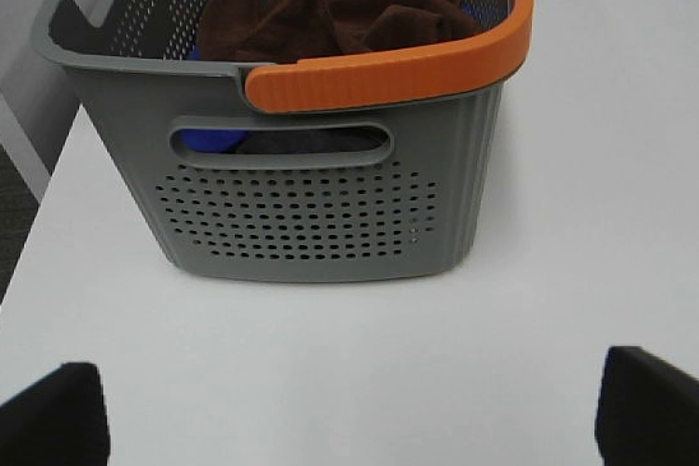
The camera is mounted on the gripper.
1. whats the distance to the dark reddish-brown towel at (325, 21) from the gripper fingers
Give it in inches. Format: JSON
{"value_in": 15.8}
